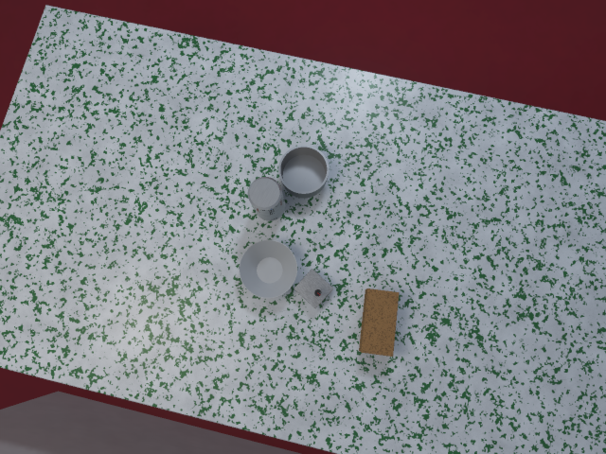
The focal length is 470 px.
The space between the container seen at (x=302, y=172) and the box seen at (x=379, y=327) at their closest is 8.9 in.
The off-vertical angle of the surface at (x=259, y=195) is 90°.
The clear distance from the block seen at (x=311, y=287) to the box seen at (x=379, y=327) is 2.6 in.
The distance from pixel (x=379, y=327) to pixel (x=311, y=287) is 6.2 in.
